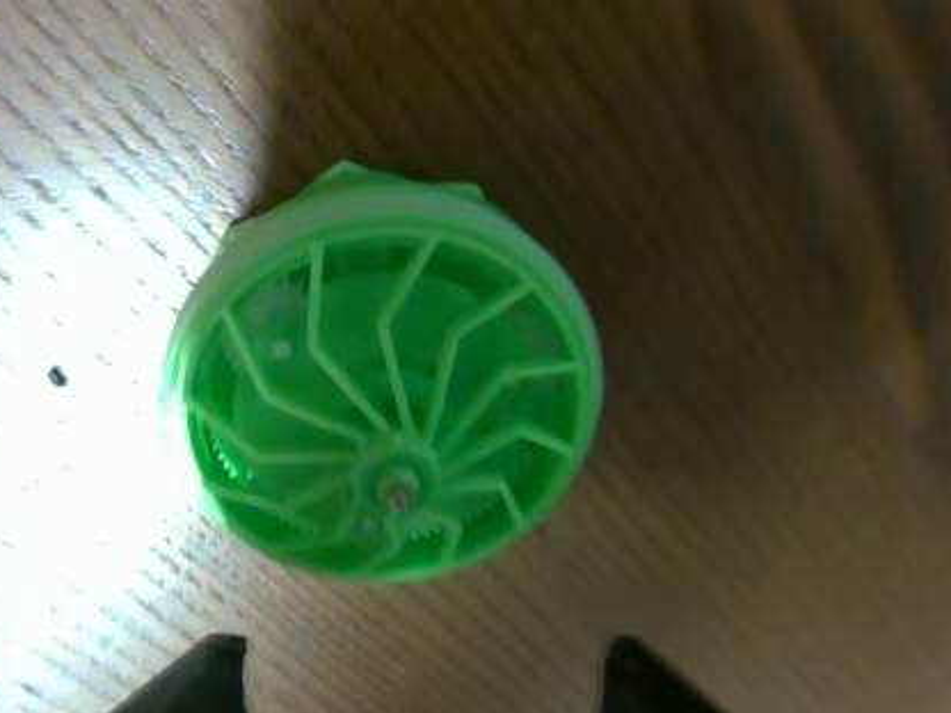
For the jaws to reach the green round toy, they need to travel 0.2cm to the left, 3.9cm up and 0.6cm forward.
